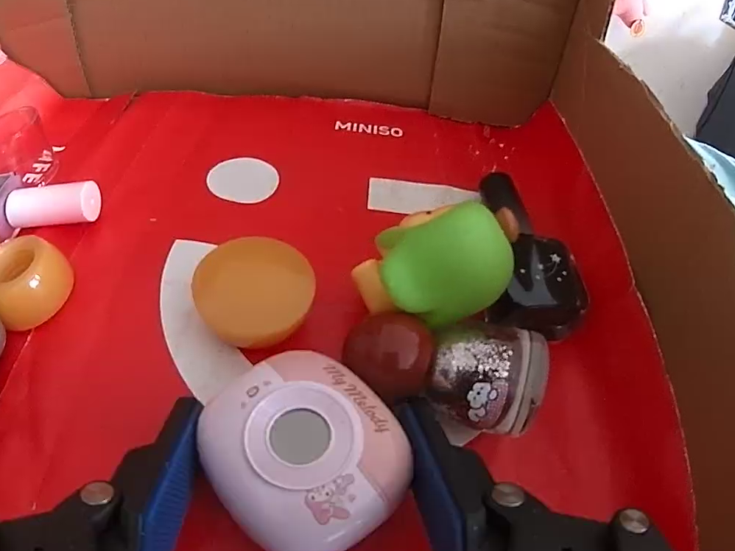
To push the orange bowl at (254, 292) off the nearer of the photo's left and right edges, which side of it do I poke, left or right?

right

Numbering them 1 and 2 from the left in this photo, which gets number 1, the black bottle at (539, 269) or the dark red ball?

the dark red ball

From the camera, which is not to the right of the other, the dark red ball or the black bottle at (539, 269)?

the dark red ball

